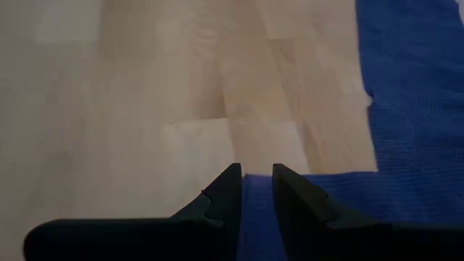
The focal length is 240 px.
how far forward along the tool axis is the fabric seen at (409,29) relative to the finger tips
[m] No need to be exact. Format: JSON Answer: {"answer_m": 0.13}
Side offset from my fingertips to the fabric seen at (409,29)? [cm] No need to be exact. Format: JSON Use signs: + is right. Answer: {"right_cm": 14}
